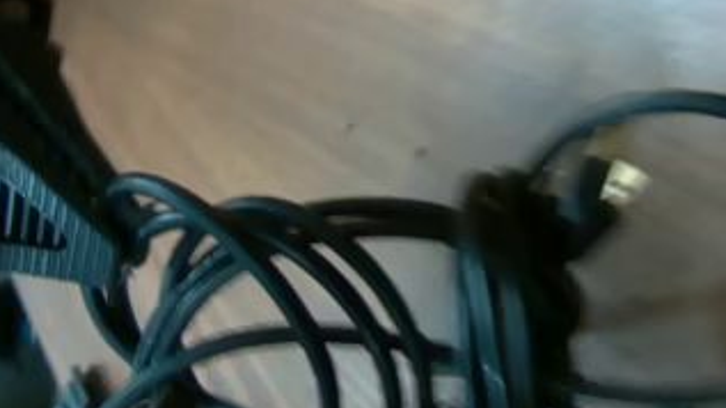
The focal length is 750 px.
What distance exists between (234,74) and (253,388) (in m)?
0.203

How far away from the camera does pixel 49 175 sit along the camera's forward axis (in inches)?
7.56

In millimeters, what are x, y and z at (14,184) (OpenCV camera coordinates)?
(-87, -5, 194)

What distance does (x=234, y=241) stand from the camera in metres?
0.181

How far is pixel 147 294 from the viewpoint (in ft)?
1.863

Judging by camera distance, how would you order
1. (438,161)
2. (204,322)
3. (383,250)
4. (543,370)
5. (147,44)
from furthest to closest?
(147,44) > (204,322) > (383,250) > (438,161) > (543,370)

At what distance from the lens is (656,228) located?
258mm

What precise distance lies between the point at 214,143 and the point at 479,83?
0.239 m

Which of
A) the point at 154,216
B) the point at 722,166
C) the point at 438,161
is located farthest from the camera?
the point at 438,161

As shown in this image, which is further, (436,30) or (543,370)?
(436,30)

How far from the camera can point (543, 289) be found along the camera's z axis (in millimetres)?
186

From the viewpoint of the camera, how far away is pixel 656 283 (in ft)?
0.839

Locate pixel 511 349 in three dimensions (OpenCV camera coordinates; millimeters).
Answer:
(35, 34, 173)

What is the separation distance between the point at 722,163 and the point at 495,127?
0.104m

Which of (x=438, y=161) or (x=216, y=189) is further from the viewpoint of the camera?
(x=216, y=189)

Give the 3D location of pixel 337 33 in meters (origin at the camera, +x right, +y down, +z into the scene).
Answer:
(-0.013, -0.096, 0.416)

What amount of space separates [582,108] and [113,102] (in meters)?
0.483

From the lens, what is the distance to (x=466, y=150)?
0.332 meters

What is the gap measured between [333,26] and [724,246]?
0.256m

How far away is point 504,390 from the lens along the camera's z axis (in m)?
0.173

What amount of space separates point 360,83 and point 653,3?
17.1cm

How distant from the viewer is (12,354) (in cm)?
223.0

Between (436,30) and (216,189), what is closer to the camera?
(436,30)
